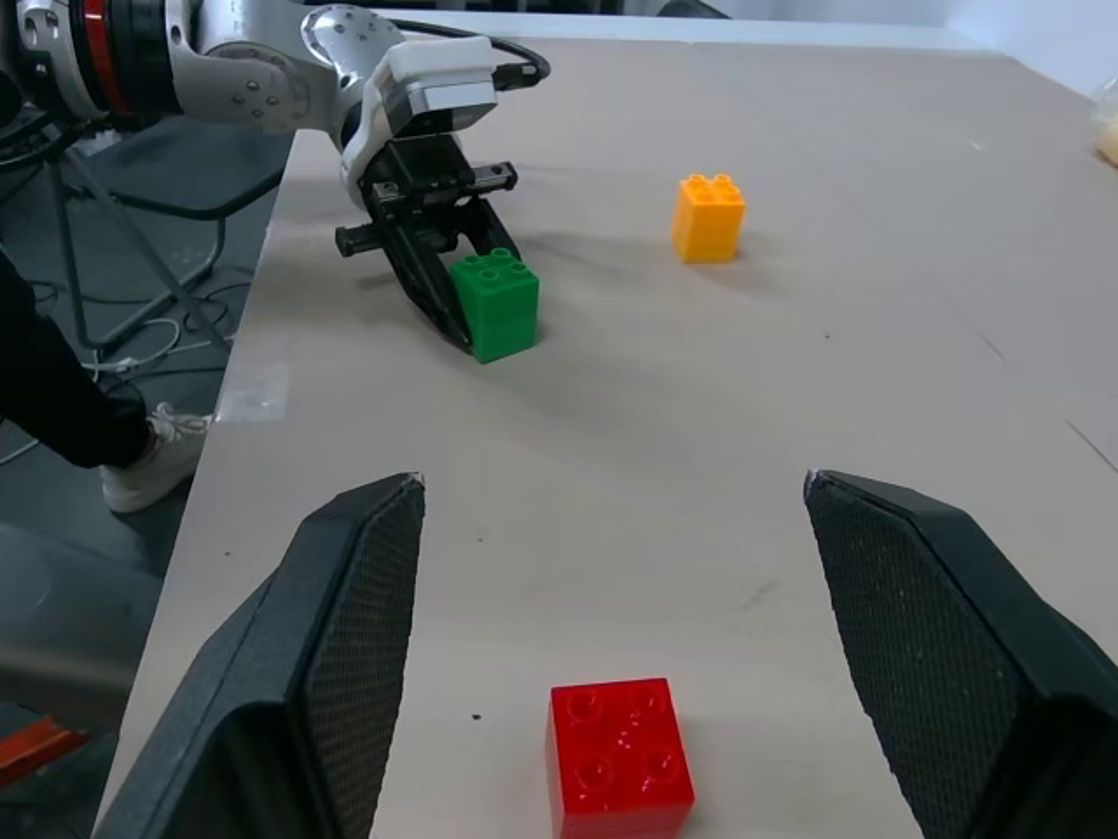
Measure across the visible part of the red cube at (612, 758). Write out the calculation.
Actual span ≈ 3.3 cm
Endpoints: (549, 758), (687, 758)
Span in the image = 687 - 549 = 138 px
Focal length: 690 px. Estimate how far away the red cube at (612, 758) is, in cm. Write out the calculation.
Depth = focal length × actual span / span in the image = 690 × 3.3 / 138 = 16.5 cm
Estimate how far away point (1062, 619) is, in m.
0.064
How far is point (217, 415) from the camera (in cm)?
28.7
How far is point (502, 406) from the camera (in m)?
0.297
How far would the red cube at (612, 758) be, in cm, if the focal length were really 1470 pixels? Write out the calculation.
Depth = focal length × actual span / span in the image = 1470 × 3.3 / 138 = 35.2 cm
